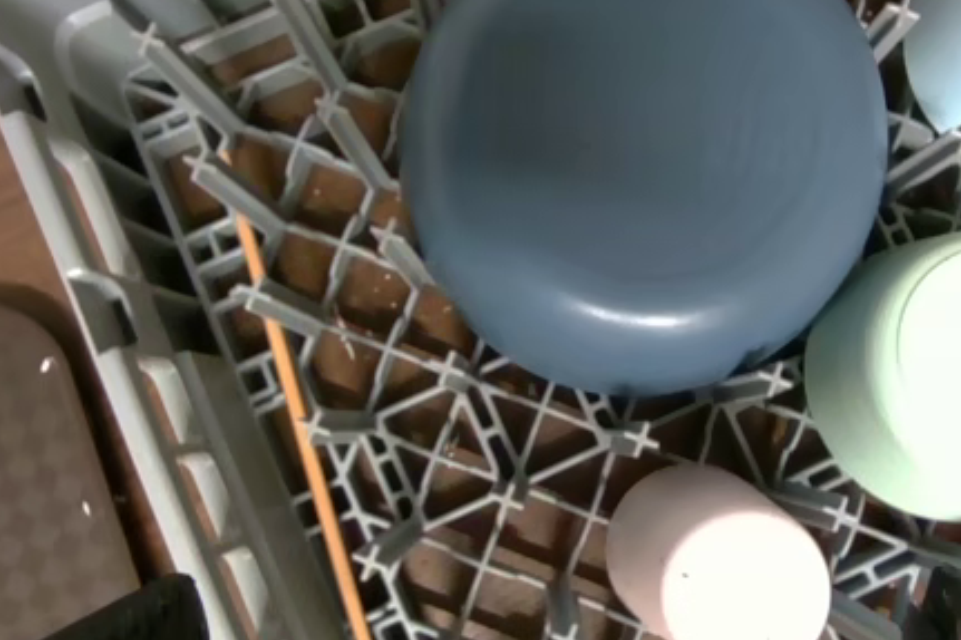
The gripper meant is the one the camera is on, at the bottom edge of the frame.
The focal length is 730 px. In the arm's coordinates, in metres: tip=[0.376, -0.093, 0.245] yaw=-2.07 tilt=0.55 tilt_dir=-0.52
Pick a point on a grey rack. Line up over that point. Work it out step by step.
Grey rack: at (536, 451)
Going straight down, the gripper lands at: (543, 507)
Error right in the picture ≈ -0.004 m
Error up in the picture ≈ 0.025 m
Picture right, in the arm's axes = (cos(yaw), sin(yaw)) = (cos(-2.07), sin(-2.07)) = (-0.479, -0.878)
Picture up, in the arm's axes = (-sin(yaw), cos(yaw)) = (0.878, -0.479)
Move = error right × picture right + error up × picture up = -0.004 × (-0.479, -0.878) + 0.025 × (0.878, -0.479) = (0.024, -0.008) m
Target = tip + move = (0.376, -0.093) + (0.024, -0.008) = (0.400, -0.101) m
Length of the move = √(0.024² + (-0.008)²) = 0.025 m
Lined up to begin with (within 0.02 m)? 0.025 ≥ 0.02, so no
